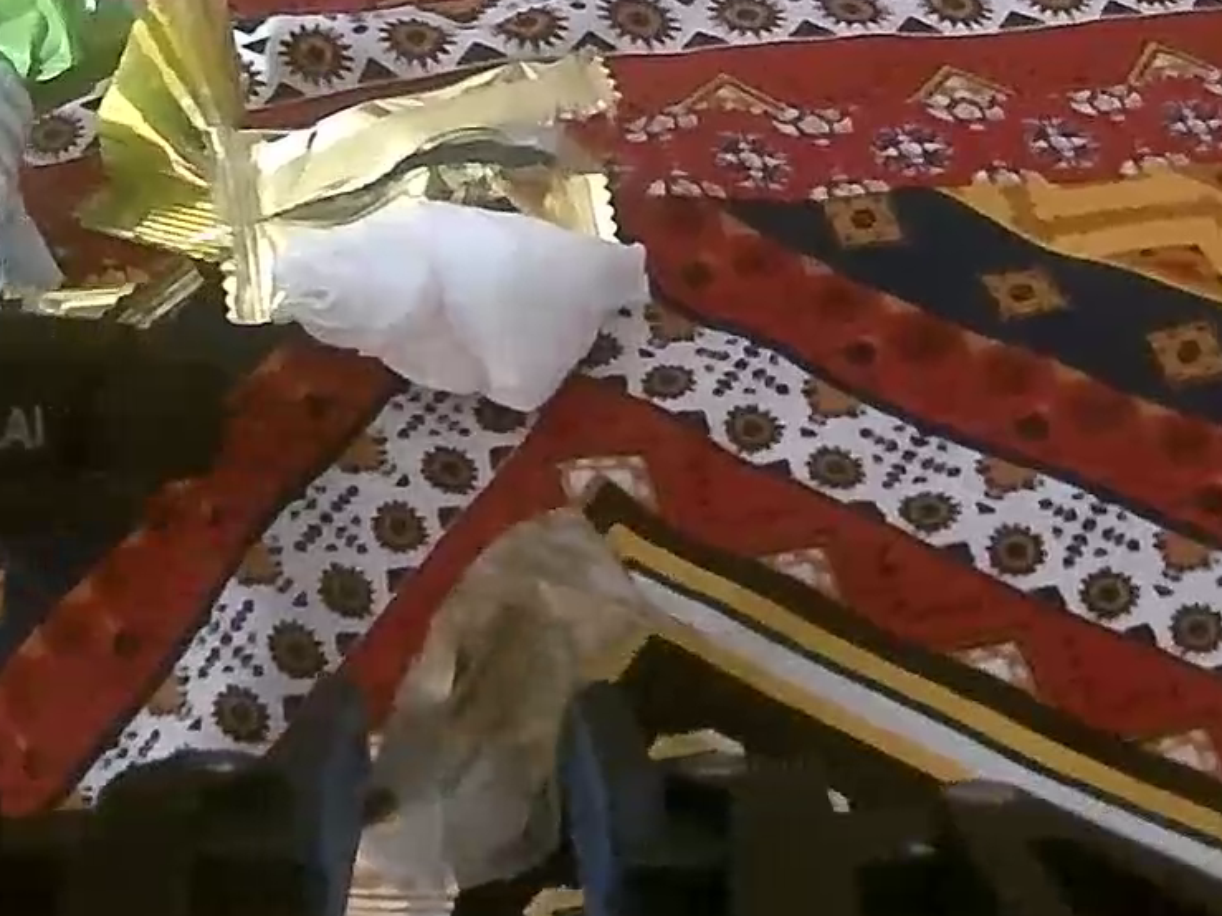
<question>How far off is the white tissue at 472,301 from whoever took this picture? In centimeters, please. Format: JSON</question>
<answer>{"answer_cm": 19.6}</answer>
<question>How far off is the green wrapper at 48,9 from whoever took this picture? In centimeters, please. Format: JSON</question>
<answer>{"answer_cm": 22.2}</answer>
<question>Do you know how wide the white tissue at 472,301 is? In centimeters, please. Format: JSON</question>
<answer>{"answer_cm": 3.1}</answer>
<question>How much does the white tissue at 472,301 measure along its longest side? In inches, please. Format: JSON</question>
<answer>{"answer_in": 2.1}</answer>
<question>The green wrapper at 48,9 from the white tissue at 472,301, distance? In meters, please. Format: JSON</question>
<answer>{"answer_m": 0.105}</answer>
